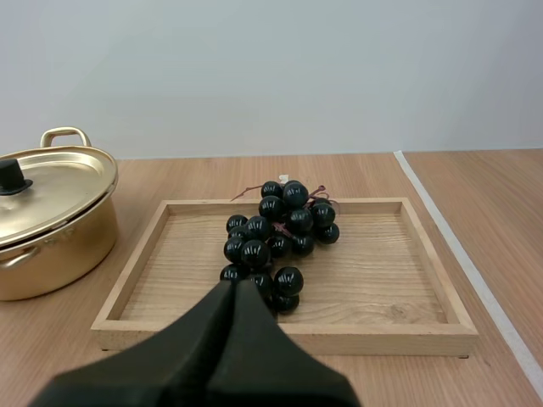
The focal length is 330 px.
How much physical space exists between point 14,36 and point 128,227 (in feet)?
0.93

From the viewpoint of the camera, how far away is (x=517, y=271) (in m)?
0.28

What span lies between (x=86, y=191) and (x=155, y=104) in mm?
198

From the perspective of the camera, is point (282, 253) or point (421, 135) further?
point (421, 135)

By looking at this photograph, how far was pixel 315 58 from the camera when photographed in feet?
1.31

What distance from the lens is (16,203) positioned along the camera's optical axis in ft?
0.88

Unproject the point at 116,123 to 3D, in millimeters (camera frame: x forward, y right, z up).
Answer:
(459, -220, 117)

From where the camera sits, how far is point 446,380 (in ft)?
0.68

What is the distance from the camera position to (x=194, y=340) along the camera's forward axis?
0.07 meters

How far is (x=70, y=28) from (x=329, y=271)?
411 millimetres

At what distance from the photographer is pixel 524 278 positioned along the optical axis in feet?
0.89

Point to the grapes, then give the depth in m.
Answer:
[276,242], 0.256 m

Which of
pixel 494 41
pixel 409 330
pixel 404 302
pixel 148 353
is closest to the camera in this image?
pixel 148 353

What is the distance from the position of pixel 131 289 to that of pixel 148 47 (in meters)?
0.30

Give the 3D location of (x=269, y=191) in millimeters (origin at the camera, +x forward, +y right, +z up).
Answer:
(304, -4, 14)

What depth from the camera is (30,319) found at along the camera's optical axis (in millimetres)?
262

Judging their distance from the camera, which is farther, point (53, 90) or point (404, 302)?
point (53, 90)

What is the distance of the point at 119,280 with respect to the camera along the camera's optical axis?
26.1 cm
